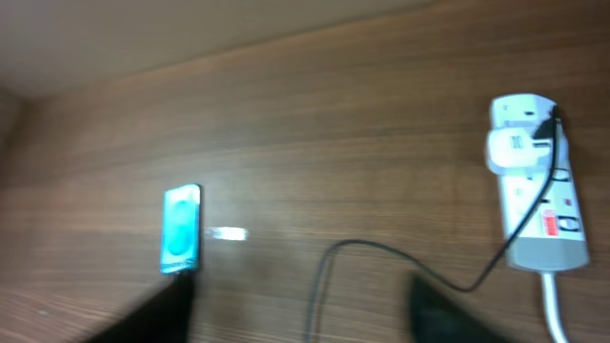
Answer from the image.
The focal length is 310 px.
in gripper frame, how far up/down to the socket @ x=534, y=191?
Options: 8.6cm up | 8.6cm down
8.6cm down
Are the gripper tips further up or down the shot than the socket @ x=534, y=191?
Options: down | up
down
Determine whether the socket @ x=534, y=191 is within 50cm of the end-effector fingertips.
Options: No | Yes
Yes
